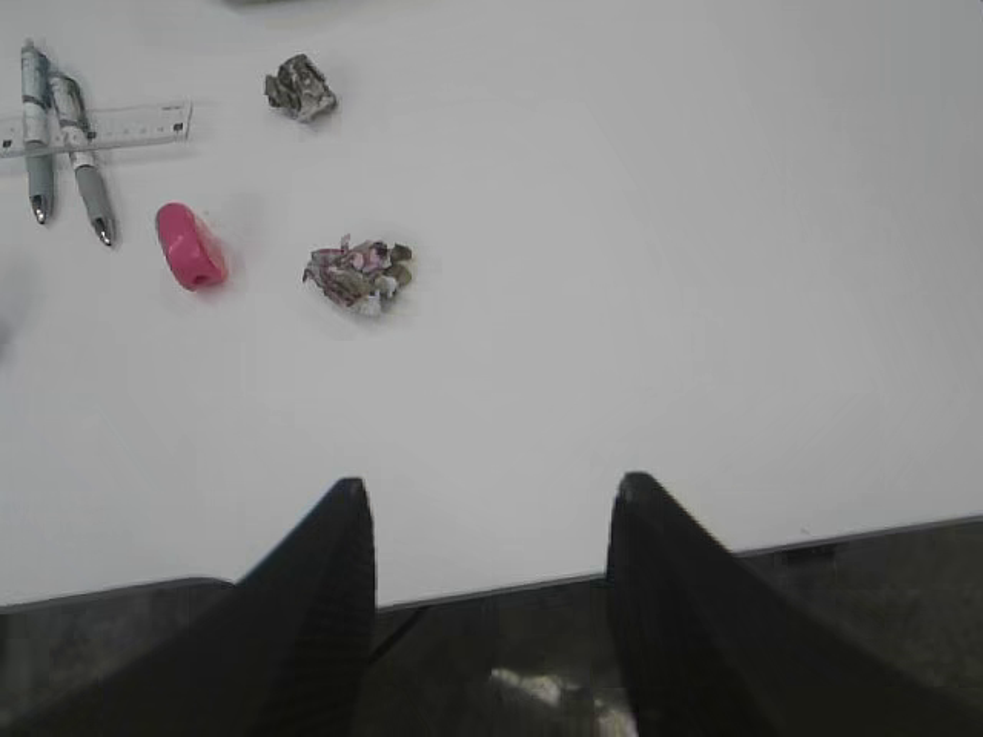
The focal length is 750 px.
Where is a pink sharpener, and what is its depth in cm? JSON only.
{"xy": [192, 247], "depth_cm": 36.1}
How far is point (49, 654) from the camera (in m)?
1.02
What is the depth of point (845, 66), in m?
0.41
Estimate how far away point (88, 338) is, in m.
0.38
